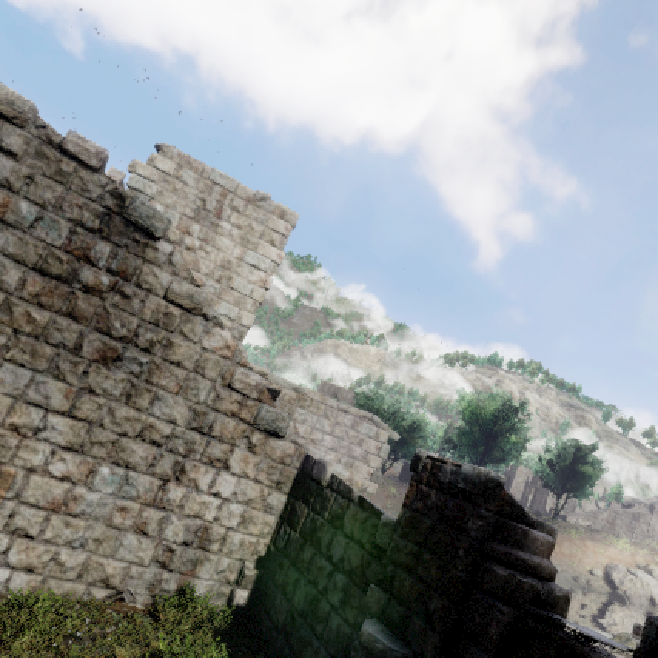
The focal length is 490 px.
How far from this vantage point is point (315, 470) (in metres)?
9.02

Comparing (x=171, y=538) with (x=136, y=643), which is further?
(x=171, y=538)

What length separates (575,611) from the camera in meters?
36.5

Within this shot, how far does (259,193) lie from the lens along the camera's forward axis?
1454 cm

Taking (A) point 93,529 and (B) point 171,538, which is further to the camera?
(B) point 171,538

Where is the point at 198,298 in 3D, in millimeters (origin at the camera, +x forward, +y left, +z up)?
(8957, 2336, 518)

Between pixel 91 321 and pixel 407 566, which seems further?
pixel 91 321

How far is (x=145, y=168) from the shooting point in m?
13.6

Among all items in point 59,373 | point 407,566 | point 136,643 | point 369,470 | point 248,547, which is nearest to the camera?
point 407,566

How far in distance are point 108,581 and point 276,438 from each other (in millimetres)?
3648

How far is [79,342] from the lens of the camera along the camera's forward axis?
809cm

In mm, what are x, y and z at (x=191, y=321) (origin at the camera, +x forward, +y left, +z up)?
(8936, 2447, 105)

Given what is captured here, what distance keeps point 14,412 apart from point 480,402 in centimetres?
4723

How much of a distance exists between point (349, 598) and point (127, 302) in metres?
5.85

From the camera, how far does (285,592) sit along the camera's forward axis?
8.12 metres

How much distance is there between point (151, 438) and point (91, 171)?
14.9ft

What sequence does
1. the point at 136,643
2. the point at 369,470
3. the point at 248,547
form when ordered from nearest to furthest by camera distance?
1. the point at 136,643
2. the point at 248,547
3. the point at 369,470

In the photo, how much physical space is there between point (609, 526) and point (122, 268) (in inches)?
2588

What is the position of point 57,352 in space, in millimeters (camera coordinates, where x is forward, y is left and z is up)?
(7943, 4284, -396)

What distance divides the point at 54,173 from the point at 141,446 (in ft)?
15.1

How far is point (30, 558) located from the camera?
758 cm

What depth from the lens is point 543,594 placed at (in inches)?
187

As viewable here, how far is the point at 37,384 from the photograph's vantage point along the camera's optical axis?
7.79 meters
